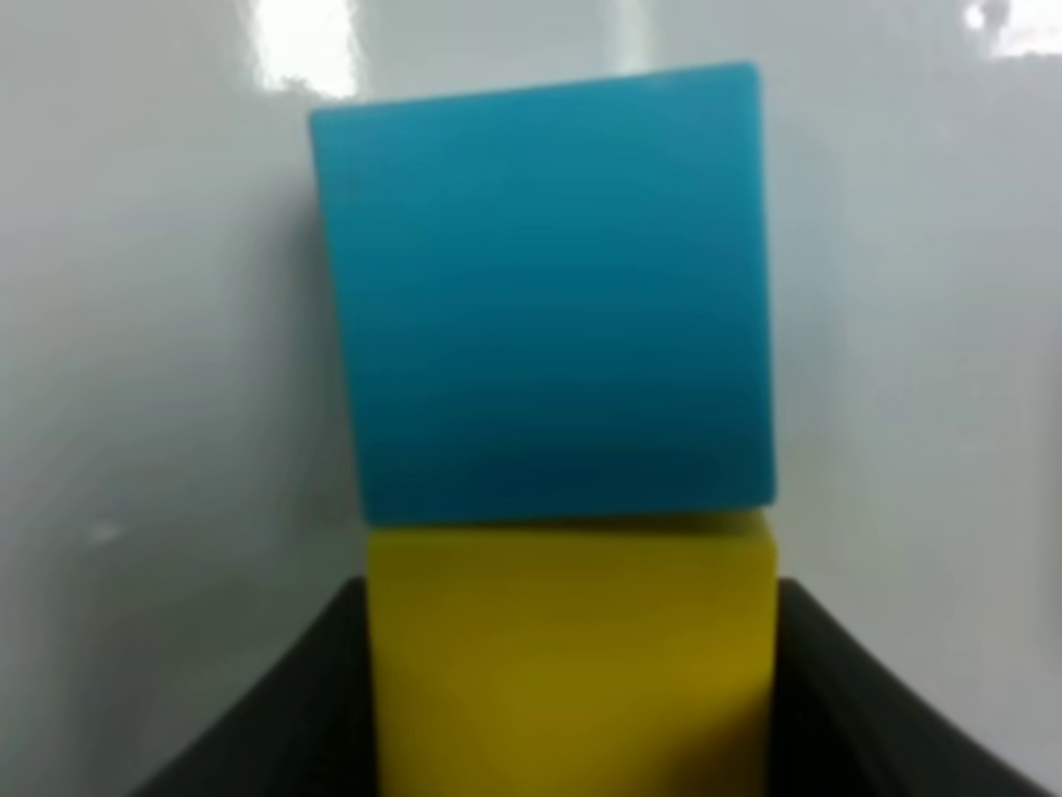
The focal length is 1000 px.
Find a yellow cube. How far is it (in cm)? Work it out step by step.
Pixel: (574, 663)
Edges: (372, 654), (774, 654)
Size in the image = 774 − 372 = 402 px
True size ≈ 3.9 cm
Depth = focal length × true size / size in the image = 1000 × 3.9 / 402 = 9.7 cm
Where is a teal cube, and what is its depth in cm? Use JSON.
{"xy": [548, 291], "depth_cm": 9.2}
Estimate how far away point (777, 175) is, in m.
0.131
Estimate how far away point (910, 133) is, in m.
0.129
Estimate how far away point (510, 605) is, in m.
0.097
